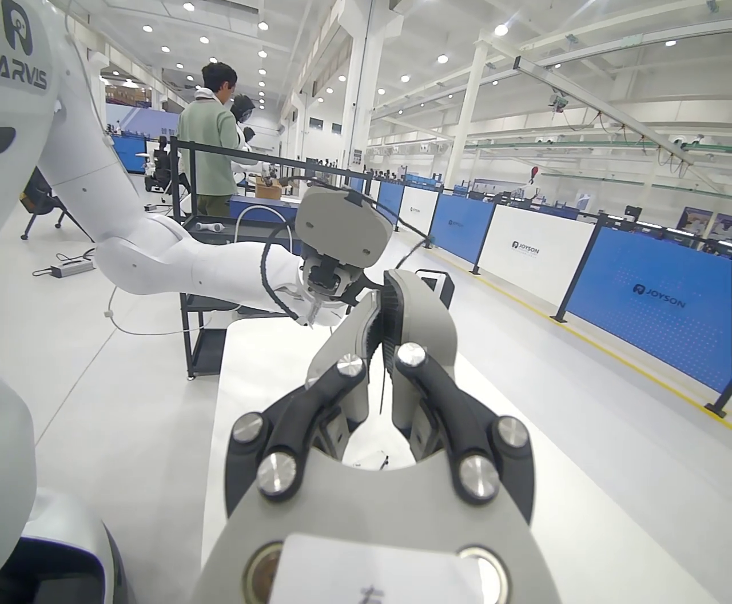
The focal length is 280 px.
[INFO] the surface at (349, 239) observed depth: 0.6 feet
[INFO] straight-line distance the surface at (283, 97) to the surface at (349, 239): 24.0 feet
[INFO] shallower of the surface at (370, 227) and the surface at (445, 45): the surface at (370, 227)
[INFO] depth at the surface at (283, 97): 19.1 feet
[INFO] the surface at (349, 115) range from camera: 14.4 feet
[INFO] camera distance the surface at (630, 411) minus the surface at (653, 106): -7.8 feet
